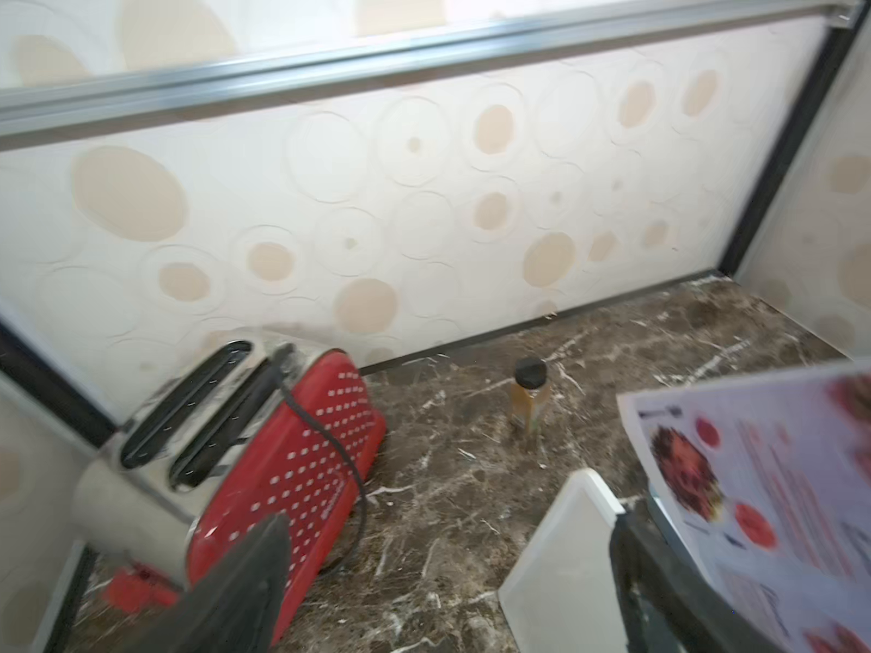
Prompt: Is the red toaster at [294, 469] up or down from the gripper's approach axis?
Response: Down.

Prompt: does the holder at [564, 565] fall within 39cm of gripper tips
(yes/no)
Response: Yes.

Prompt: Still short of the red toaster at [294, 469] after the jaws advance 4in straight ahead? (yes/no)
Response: Yes.

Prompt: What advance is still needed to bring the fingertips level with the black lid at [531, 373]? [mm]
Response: 331mm.

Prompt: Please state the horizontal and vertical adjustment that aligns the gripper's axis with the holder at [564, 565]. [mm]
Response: 90mm to the right, 199mm down.

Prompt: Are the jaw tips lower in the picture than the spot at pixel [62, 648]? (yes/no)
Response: No.

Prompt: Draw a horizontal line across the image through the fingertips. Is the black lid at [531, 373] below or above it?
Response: Above.

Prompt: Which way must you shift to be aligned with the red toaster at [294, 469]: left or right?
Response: Left.

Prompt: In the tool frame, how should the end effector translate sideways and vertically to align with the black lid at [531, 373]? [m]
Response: 0.104m to the right, 0.175m down.

